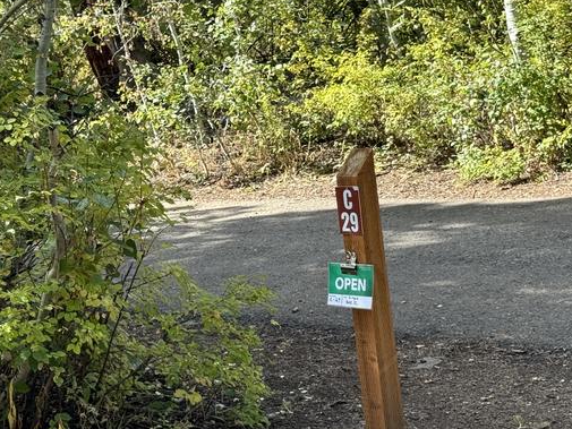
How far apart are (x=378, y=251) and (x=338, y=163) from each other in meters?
9.03

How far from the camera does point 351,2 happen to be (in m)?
15.9

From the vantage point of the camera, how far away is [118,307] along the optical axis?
4037 mm

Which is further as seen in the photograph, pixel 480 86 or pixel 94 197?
pixel 480 86

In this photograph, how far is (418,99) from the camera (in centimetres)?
1163

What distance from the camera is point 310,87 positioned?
13.9 meters

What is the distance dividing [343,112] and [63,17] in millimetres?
4783

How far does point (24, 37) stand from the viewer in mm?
5320

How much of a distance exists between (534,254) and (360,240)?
3.92 metres

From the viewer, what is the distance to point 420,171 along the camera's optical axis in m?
11.8

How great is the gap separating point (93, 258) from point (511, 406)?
2.08m

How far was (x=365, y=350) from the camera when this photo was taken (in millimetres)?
3836

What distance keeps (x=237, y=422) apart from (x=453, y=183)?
6.98 metres

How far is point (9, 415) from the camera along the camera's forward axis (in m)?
3.86

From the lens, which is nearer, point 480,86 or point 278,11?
point 480,86

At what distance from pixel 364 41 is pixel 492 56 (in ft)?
10.1

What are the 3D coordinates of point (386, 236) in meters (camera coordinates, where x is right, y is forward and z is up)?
(0.91, 8.65, -0.19)

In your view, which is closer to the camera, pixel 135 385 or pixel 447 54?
pixel 135 385

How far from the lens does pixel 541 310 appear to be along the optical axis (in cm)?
591

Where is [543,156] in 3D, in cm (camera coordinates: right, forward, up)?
(276, 1026, 62)

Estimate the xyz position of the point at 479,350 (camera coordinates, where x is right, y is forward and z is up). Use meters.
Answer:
(1.08, 5.34, -0.76)

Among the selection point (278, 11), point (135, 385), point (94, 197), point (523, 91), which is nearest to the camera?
point (94, 197)

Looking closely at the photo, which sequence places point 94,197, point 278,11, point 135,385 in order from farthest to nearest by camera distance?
point 278,11 → point 135,385 → point 94,197
